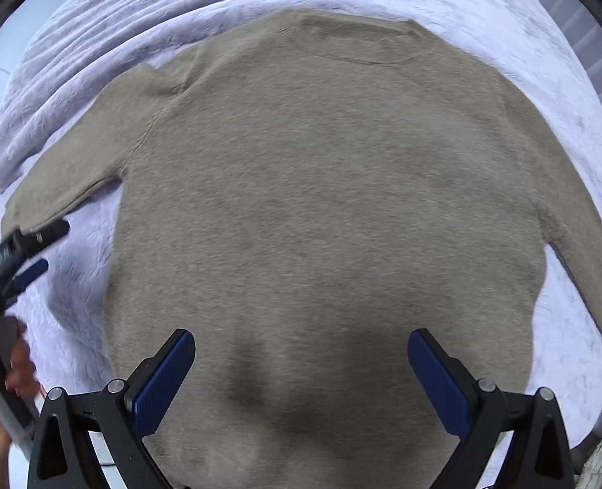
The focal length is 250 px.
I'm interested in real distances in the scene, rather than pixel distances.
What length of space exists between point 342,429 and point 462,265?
0.156 meters

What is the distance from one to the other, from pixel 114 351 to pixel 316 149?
0.888ft

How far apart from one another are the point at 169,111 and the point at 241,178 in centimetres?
12.1

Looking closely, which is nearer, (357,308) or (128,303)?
(357,308)

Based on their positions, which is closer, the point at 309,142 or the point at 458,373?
the point at 458,373

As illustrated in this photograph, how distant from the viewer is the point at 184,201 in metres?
0.191

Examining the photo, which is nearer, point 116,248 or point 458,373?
point 458,373

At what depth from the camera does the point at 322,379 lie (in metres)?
0.162

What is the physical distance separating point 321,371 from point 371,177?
0.145 meters

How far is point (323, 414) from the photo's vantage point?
15.8 centimetres

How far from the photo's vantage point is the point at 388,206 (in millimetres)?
175

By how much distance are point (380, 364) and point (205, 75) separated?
30.1 cm

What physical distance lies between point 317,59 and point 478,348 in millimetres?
293

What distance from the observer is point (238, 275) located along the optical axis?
0.174m

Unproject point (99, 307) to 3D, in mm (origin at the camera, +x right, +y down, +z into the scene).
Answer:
(-211, 62, 198)

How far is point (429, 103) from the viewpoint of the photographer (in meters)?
0.181

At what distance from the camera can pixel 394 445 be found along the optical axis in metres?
0.145

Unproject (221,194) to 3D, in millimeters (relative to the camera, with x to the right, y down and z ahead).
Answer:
(-61, -39, 185)

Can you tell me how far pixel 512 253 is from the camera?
17.0cm

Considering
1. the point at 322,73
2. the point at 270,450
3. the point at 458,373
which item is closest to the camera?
the point at 458,373

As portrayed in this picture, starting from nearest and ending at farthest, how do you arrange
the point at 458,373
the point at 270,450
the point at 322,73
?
the point at 458,373 < the point at 270,450 < the point at 322,73

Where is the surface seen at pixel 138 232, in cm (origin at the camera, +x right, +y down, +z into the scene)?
(-15.0, -1.3, 20.0)

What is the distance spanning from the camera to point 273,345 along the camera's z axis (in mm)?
165
